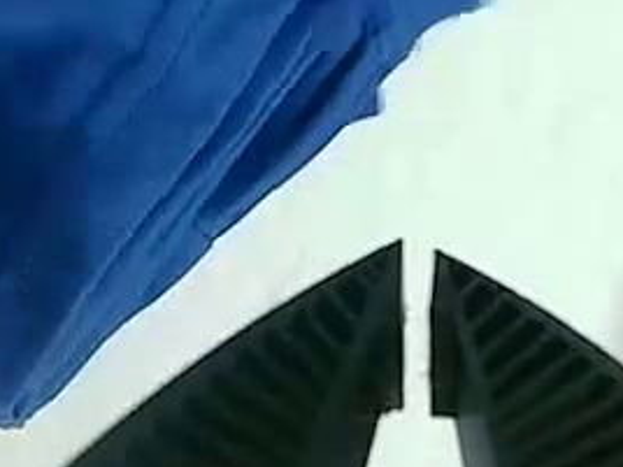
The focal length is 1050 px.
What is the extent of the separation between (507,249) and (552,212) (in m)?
0.012

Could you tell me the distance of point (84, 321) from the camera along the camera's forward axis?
211 mm

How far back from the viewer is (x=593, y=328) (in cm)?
21.8

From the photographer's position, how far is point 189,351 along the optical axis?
22.0 cm

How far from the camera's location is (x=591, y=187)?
0.209 metres

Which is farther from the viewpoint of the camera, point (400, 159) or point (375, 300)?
point (400, 159)

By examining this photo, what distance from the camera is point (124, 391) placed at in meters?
0.222

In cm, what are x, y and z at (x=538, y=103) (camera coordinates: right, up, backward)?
(4.5, 2.6, -20.3)

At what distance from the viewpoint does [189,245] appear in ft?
0.689

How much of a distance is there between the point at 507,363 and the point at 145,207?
10.8 cm

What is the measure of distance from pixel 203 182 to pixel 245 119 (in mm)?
14

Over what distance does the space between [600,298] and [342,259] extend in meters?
0.055

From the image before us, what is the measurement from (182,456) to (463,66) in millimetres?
121

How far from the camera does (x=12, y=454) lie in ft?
0.743

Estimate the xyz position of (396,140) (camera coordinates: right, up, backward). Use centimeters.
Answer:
(1.6, 1.8, -20.6)

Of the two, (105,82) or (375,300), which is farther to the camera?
(105,82)

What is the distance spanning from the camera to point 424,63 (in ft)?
0.659

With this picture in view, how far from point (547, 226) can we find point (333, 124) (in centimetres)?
4.9

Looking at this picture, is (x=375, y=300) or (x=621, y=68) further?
(x=621, y=68)

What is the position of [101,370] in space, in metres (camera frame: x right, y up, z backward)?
(-0.041, -0.027, -0.221)

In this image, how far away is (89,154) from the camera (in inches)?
7.93
